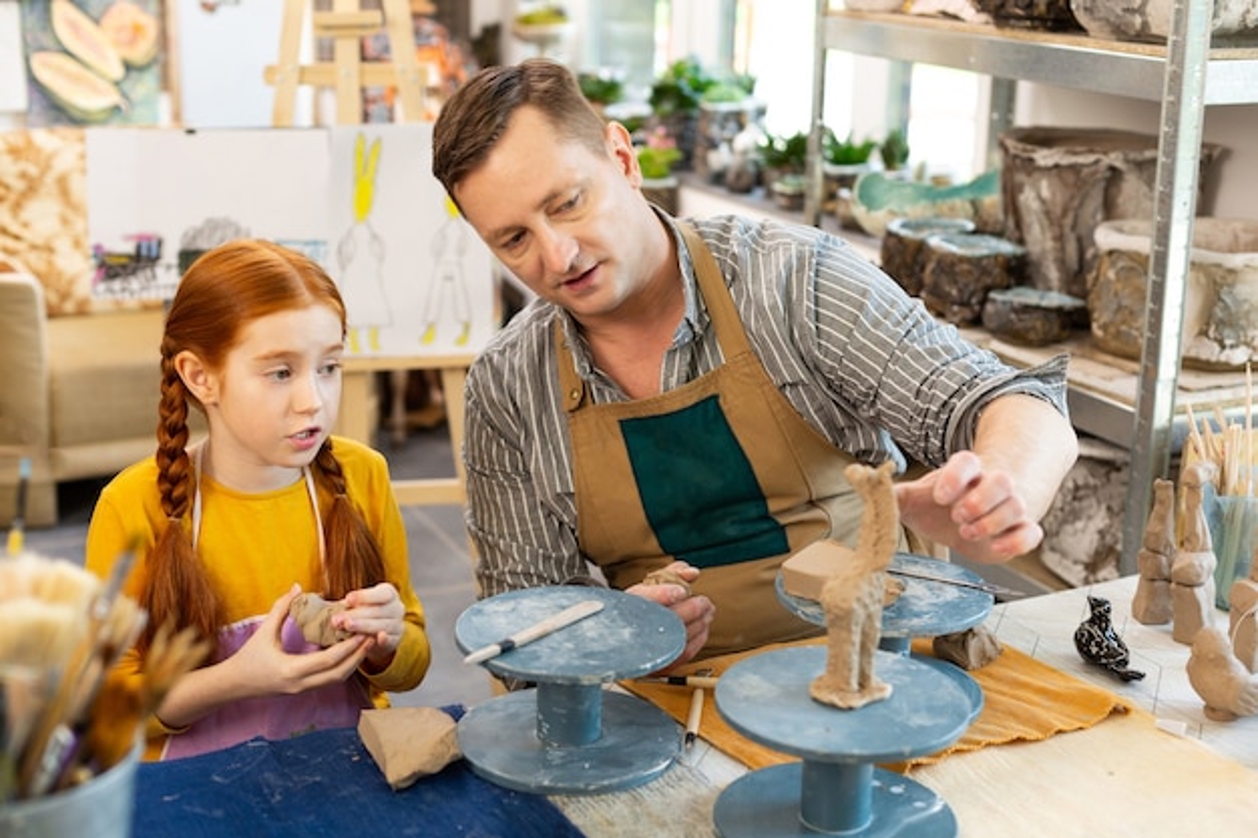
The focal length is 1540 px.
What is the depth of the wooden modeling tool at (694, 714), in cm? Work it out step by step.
Opposite edges: (699, 688), (688, 749)
Actual span across the view: about 6.2 cm
Span in pixels = sqrt((699 - 688)^2 + (749 - 688)^2) = 62 px
Depth = focal length * actual span / span in pixels = 1540 * 6.2 / 62 = 154.0 cm
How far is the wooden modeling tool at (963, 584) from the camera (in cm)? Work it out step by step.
Opposite edges: (889, 568), (1022, 597)
Actual span across the view: about 14.0 cm
Span in pixels = sqrt((1022 - 889)^2 + (597 - 568)^2) = 136 px
Depth = focal length * actual span / span in pixels = 1540 * 14.0 / 136 = 158.5 cm
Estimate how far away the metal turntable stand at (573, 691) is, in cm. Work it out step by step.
Opposite edges: (455, 639), (686, 639)
Actual span across the view: about 21.2 cm
Span in pixels = 686 - 455 = 231 px
Depth = focal length * actual span / span in pixels = 1540 * 21.2 / 231 = 141.3 cm
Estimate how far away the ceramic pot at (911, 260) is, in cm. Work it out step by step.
Opposite edges: (968, 220), (907, 293)
Actual span across the view: about 18.5 cm
Span in pixels = sqrt((968 - 907)^2 + (293 - 220)^2) = 95 px
Depth = focal length * actual span / span in pixels = 1540 * 18.5 / 95 = 299.9 cm
